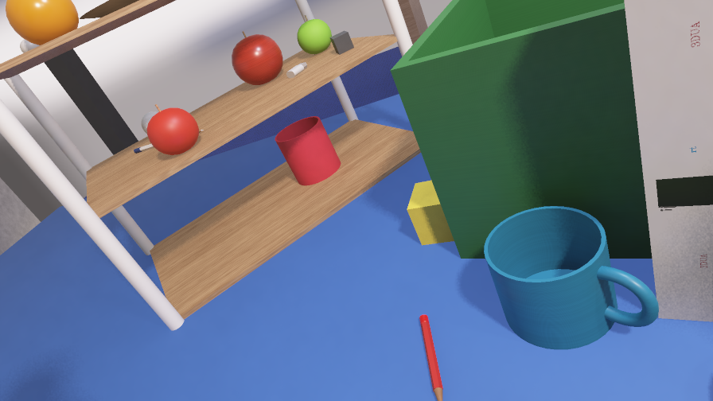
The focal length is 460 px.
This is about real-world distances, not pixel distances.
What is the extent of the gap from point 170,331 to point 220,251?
0.153m

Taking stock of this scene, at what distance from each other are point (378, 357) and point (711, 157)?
0.302m

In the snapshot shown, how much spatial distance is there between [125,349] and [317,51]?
1.775 ft

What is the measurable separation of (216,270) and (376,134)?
1.255 ft

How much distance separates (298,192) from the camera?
0.787 m

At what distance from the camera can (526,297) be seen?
344 mm

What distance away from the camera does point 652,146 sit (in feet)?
0.904

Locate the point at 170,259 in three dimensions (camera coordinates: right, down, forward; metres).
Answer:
(-0.312, 0.100, 0.767)

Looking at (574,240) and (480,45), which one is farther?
(574,240)

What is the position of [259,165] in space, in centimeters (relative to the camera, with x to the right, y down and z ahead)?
(-21.2, -7.8, 100.1)

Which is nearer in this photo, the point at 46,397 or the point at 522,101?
the point at 522,101

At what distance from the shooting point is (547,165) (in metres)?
0.386

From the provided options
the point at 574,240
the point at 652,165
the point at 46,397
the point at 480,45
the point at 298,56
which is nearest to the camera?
the point at 652,165

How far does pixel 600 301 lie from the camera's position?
342 millimetres

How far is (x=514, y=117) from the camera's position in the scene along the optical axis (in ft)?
1.221

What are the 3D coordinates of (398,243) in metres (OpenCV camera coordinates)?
(0.052, 0.053, 0.565)

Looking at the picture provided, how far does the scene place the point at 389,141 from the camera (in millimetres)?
812

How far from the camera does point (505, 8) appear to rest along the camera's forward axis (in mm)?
593

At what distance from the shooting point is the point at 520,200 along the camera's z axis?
0.419 meters

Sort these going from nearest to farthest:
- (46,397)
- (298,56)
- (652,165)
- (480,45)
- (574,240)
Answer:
1. (652,165)
2. (480,45)
3. (574,240)
4. (46,397)
5. (298,56)

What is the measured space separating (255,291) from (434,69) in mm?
377

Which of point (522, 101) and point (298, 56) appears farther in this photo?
point (298, 56)

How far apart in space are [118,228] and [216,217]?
339mm
